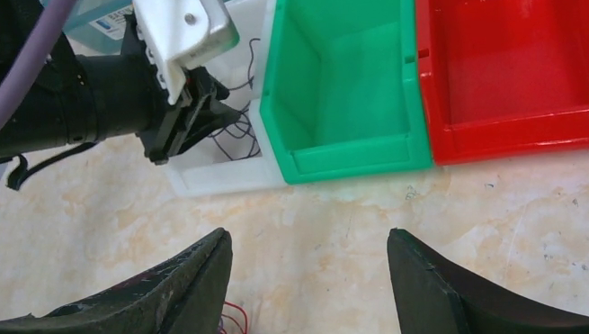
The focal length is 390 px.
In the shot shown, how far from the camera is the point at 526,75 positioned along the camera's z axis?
0.29m

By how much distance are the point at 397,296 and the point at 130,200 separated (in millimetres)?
404

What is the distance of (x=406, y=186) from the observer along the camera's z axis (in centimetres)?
30.5

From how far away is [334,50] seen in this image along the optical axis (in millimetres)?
399

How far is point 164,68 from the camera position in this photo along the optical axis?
239 mm

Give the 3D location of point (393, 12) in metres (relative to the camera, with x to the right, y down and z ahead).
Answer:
(0.093, -0.145, 0.363)

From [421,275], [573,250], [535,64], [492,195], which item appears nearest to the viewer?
[421,275]

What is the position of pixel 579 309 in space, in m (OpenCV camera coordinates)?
(0.172, 0.086, 0.218)

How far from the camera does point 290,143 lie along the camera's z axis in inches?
12.54

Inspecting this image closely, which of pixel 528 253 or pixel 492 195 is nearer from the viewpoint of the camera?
pixel 528 253

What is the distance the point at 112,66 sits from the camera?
26.7 centimetres

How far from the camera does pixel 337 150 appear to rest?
0.30m

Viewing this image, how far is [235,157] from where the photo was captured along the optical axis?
408mm

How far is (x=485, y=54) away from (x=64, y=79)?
1.010 ft

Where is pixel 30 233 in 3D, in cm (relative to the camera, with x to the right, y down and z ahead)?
(-35.4, 9.0, 54.0)

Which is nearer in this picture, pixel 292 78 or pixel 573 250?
pixel 573 250

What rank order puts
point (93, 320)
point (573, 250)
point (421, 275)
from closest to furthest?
point (93, 320)
point (421, 275)
point (573, 250)

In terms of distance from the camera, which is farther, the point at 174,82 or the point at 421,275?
the point at 174,82

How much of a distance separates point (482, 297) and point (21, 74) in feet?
0.70

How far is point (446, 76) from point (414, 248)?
0.24 m

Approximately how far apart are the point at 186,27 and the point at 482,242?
23.5 centimetres

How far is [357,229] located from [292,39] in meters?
0.17

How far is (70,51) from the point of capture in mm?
253
